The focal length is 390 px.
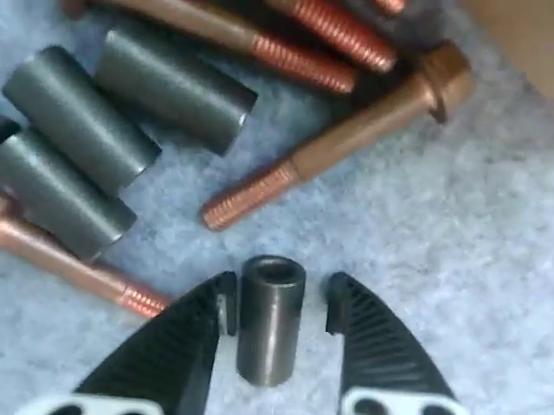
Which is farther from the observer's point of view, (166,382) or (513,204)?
(513,204)

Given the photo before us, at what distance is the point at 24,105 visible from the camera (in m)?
0.082

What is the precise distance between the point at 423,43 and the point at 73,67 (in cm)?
7.8

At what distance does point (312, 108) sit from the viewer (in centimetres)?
9.7

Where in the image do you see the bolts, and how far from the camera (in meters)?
(342, 151), 0.093 meters

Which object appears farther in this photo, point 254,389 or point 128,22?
point 254,389

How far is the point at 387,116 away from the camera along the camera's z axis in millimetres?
89

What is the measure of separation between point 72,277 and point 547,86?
12.5cm

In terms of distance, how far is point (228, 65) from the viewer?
92mm

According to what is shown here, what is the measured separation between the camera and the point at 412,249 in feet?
0.366

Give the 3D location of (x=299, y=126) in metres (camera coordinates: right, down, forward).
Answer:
(0.007, -0.019, 0.098)

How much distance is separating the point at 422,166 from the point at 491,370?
0.077 meters

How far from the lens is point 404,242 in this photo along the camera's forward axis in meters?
0.111

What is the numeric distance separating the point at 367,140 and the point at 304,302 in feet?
0.172

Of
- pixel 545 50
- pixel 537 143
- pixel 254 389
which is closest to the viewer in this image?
pixel 545 50

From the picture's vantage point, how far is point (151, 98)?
0.081 metres

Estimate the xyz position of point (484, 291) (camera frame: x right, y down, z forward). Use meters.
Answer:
(0.064, 0.027, 0.117)

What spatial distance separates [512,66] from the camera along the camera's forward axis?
3.75 inches
